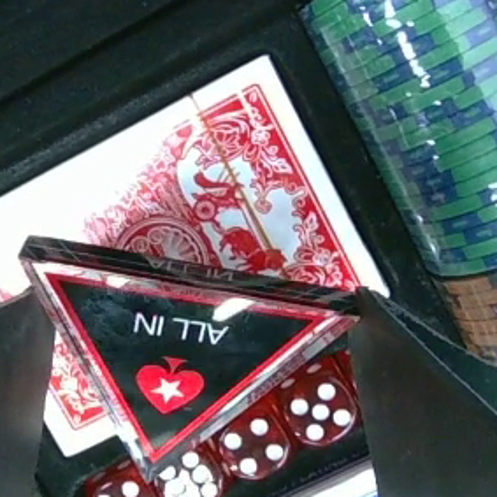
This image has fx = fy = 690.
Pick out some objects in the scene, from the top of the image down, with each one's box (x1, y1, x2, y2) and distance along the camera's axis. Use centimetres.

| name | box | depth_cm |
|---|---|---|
| red dice | [276, 358, 358, 446] | 16.9 |
| red dice | [218, 395, 293, 479] | 17.1 |

